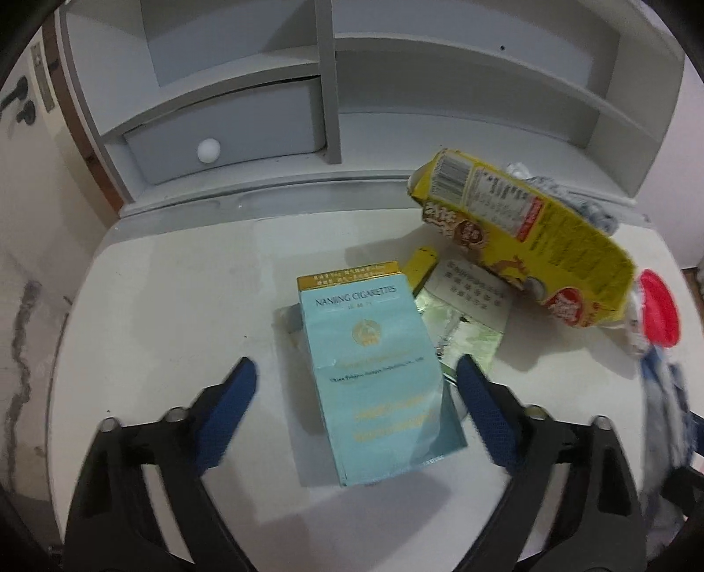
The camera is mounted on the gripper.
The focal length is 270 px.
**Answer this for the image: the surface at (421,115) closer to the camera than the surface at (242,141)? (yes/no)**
No

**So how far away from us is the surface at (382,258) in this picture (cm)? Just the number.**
17.5

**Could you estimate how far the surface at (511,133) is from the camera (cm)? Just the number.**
29.8

